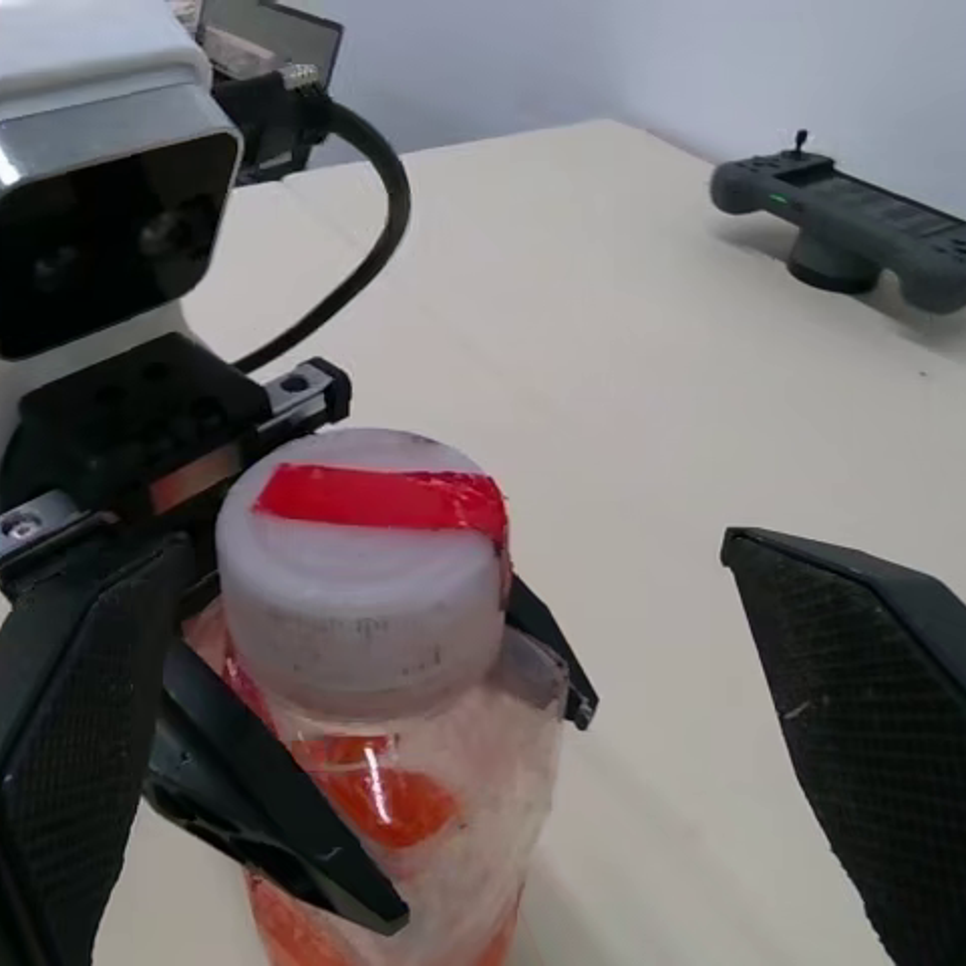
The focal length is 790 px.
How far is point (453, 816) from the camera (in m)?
0.120
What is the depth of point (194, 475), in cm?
14.6
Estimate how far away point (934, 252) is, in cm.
48.3
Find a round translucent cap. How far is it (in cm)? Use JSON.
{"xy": [359, 622], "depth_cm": 9.7}
